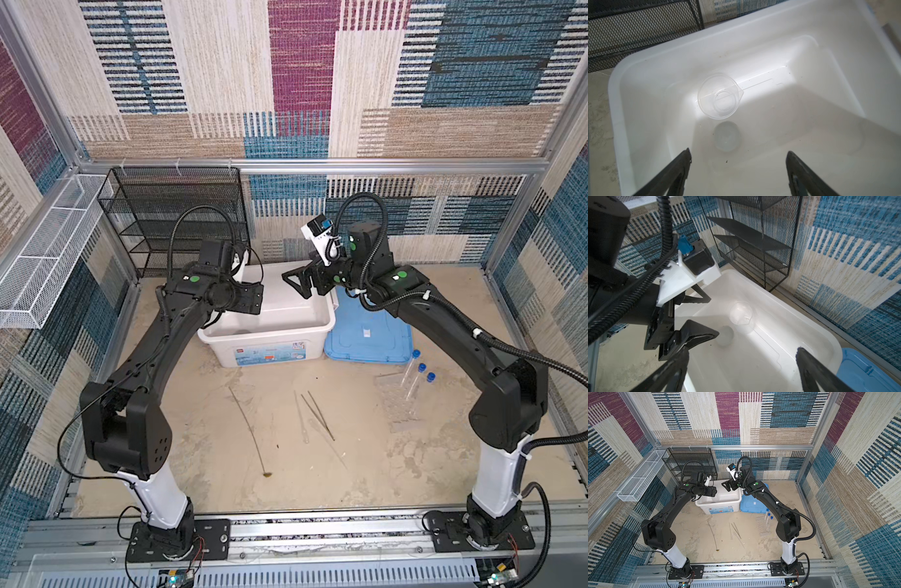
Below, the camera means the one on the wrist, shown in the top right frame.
**Is the gripper going to be short of the small white dish at pixel 727,135 even after moving 0.06 m in the direction it points?
A: Yes
B: No**
A: Yes

**Describe the move, relative to the hand, that would put the fingertips at the large white plastic box at pixel 655,55.
A: 0.098 m to the right; 0.067 m up; 0.079 m forward
B: 0.098 m to the left; 0.067 m down; 0.079 m forward
C: 0.098 m to the left; 0.067 m up; 0.079 m forward
D: 0.098 m to the right; 0.067 m down; 0.079 m forward**
C: 0.098 m to the left; 0.067 m up; 0.079 m forward

**From the wrist camera view, is the small white dish at pixel 727,135 on the gripper's left side?
A: Yes
B: No**
A: Yes

